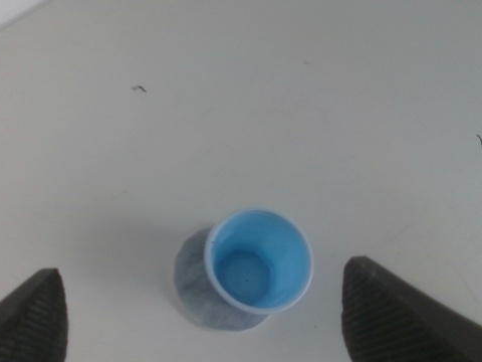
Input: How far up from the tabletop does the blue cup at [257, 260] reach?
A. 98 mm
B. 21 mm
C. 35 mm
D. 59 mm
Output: D
